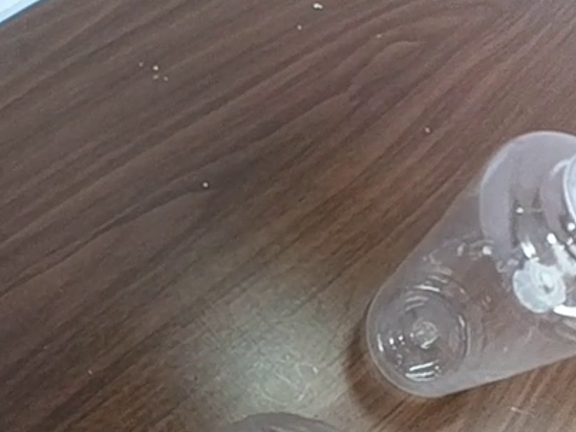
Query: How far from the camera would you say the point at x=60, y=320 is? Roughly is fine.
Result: 23 centimetres.
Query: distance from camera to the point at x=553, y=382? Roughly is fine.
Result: 24 centimetres.
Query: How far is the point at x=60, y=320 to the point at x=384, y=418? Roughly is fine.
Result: 17 centimetres.
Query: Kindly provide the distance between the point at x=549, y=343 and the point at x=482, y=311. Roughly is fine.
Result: 2 centimetres.
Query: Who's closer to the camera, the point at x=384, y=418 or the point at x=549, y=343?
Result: The point at x=549, y=343.
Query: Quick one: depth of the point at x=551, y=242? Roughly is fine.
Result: 11 centimetres.
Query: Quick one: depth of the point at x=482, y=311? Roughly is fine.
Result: 13 centimetres.
